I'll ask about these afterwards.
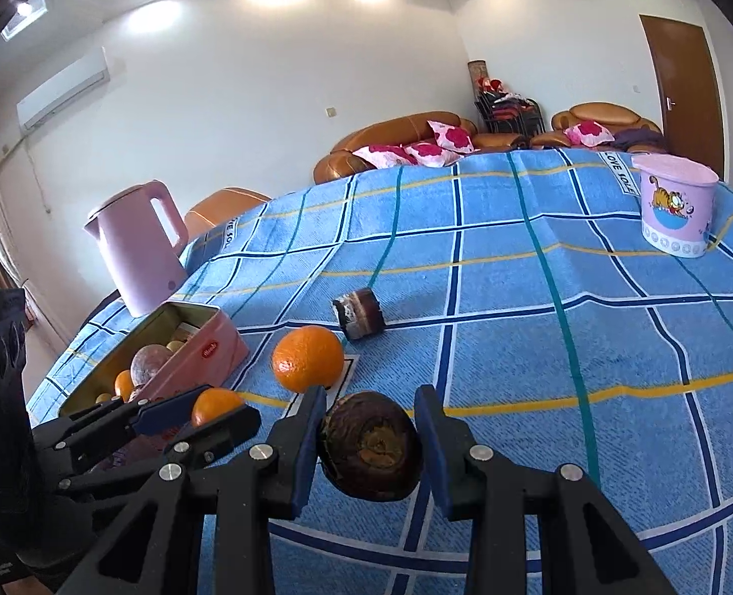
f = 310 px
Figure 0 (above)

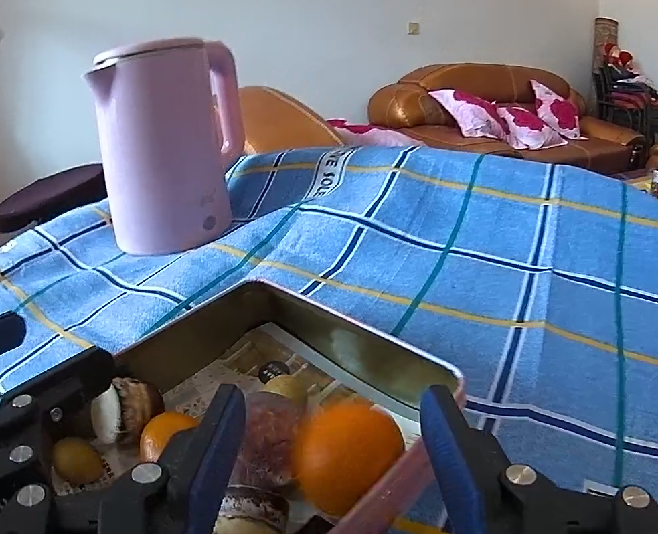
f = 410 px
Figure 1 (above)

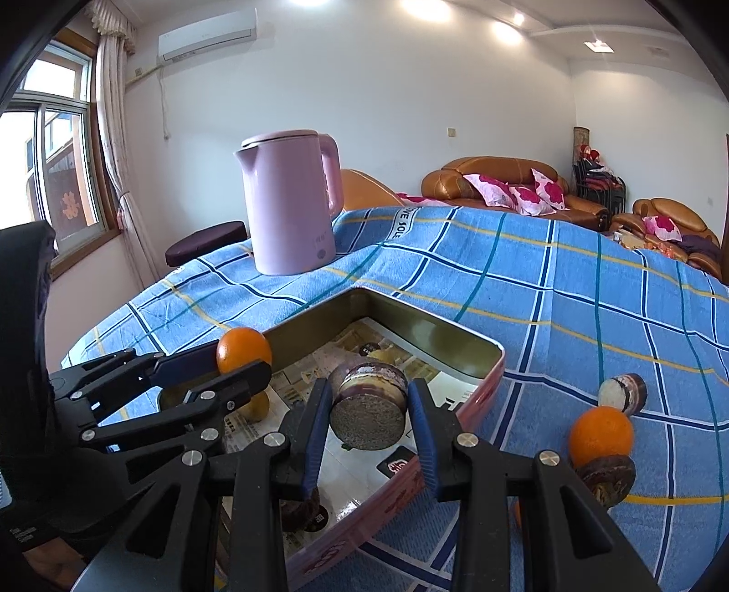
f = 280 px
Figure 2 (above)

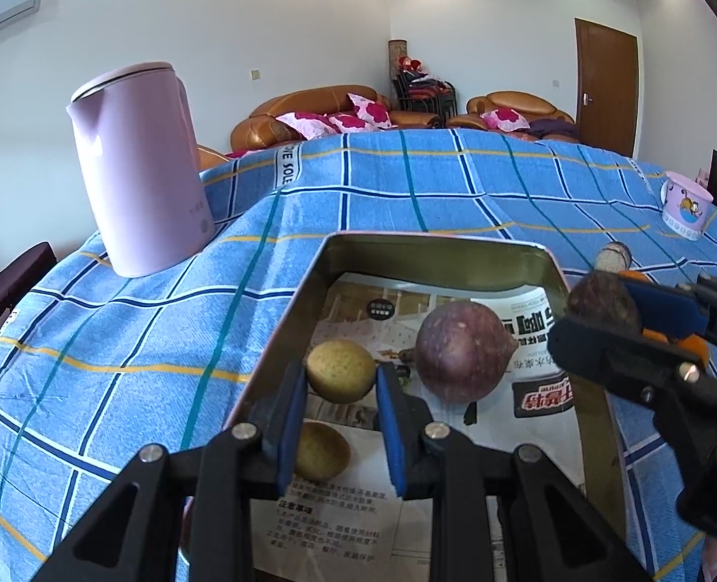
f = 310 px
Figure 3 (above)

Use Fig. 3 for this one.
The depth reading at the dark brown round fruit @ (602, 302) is 77 millimeters.
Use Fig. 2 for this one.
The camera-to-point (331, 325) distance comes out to 254 millimeters.
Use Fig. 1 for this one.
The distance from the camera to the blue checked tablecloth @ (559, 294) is 278 millimeters.
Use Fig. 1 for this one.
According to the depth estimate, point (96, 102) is 337 millimeters from the camera.
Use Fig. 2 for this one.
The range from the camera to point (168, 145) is 1452 millimeters.
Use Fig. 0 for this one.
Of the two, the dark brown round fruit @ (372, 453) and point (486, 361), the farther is point (486, 361).
